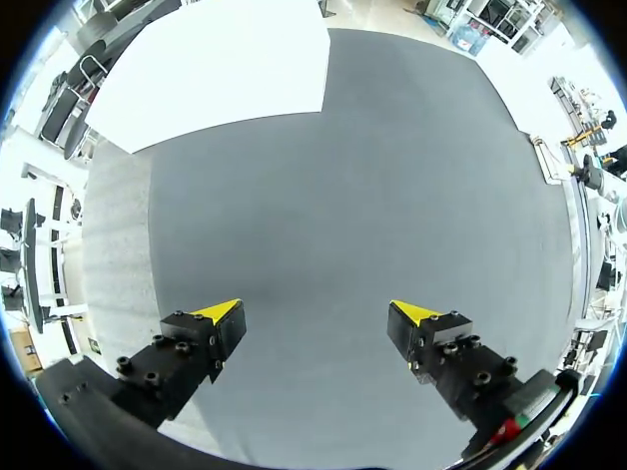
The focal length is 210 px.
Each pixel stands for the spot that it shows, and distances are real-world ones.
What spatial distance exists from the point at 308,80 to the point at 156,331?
443mm

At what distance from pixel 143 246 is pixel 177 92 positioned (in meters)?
0.244

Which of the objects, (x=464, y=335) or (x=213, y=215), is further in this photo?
(x=213, y=215)

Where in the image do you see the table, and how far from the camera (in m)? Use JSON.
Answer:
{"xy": [345, 174], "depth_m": 0.290}

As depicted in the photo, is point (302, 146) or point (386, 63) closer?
point (302, 146)

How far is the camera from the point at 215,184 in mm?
282

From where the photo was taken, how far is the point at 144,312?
25.3 cm

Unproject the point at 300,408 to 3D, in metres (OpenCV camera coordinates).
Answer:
(-0.022, 0.271, 0.247)

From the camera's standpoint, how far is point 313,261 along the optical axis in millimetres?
274

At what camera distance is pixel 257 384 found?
0.250 meters

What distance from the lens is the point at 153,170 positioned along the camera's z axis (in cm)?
28.1

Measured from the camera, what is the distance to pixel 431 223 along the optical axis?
28.6 cm

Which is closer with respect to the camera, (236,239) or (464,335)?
(464,335)

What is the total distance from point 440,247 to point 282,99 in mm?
323

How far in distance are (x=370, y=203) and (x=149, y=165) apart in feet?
1.269

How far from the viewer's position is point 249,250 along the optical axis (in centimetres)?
27.3

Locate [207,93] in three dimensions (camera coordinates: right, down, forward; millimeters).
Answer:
(-139, -184, 204)

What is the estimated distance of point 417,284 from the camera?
0.275m
